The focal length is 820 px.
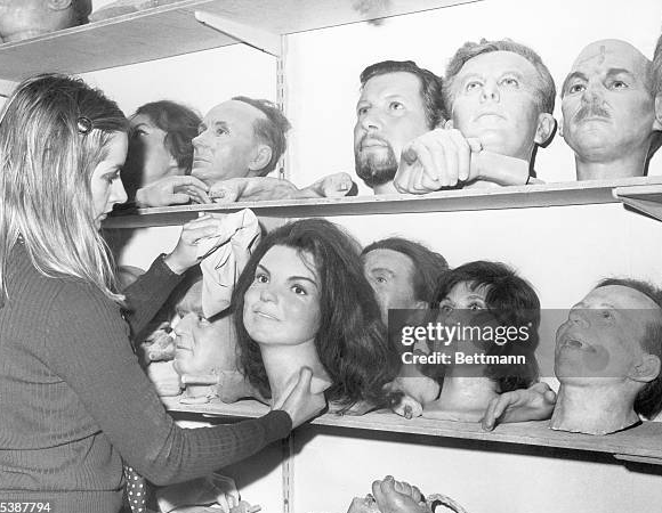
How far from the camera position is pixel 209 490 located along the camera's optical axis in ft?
6.38

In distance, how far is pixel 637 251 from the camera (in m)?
1.57

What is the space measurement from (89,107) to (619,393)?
39.8 inches

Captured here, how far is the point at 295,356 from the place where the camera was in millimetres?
1670

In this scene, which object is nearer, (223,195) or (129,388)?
(129,388)

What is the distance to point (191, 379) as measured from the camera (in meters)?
1.82

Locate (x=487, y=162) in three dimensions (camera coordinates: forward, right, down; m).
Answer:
(1.52, 0.29, -0.17)

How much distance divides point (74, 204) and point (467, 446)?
3.23 ft

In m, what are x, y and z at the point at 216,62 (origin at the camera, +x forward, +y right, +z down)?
(2.12, -0.30, -0.51)

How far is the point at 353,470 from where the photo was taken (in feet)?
6.17

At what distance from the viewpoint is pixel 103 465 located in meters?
1.23

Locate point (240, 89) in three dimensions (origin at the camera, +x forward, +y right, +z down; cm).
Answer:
(208, -23, -43)

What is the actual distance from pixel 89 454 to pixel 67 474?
0.14 ft

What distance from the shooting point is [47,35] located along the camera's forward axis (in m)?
2.01

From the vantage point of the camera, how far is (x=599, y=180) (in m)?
1.35

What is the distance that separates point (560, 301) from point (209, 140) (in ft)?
2.82

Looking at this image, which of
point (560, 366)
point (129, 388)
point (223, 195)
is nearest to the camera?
point (129, 388)

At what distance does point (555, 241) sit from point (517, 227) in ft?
0.27

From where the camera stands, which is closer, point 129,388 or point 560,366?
point 129,388

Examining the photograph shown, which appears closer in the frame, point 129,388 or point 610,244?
point 129,388

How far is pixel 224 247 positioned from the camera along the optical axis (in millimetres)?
1746

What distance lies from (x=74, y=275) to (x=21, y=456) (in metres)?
0.27

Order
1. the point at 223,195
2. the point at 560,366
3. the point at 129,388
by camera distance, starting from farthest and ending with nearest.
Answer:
1. the point at 223,195
2. the point at 560,366
3. the point at 129,388
